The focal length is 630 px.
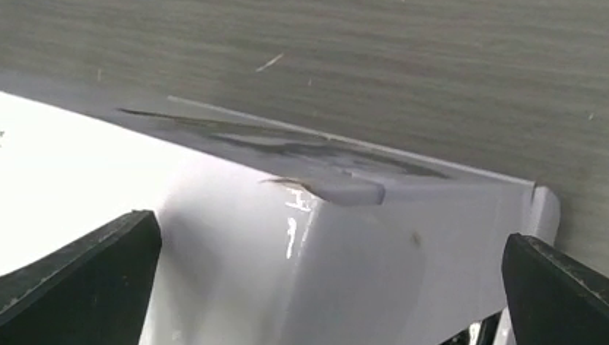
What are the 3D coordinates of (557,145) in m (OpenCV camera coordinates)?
(0.149, -0.016, 0.364)

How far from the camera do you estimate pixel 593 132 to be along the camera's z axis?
0.35m

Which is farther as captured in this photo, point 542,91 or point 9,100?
point 542,91

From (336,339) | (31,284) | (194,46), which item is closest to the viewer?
(31,284)

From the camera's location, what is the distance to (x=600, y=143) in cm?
35.1

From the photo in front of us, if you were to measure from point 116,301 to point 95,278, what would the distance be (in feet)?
0.04

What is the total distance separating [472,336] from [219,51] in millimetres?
309

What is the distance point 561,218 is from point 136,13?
407 mm

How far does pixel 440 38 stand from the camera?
416 millimetres

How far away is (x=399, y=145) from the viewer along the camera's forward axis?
415mm

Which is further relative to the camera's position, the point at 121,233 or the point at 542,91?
the point at 542,91

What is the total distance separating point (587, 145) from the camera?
0.35m

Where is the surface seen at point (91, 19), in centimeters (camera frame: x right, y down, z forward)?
(-20.0, -14.4, 60.4)

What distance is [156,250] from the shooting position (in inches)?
6.08

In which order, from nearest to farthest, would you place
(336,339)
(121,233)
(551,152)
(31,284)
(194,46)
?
(31,284) → (121,233) → (336,339) → (551,152) → (194,46)

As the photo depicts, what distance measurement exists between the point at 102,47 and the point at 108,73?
30mm

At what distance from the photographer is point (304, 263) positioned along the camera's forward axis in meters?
0.14

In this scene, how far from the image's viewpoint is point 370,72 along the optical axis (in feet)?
1.44

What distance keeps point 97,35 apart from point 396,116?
0.32 metres

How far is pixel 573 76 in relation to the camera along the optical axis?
14.42 inches

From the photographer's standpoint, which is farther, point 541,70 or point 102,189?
point 541,70

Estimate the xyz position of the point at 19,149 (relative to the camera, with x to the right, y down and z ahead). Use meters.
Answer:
(-0.085, -0.007, 0.192)

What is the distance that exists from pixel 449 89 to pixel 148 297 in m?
0.30
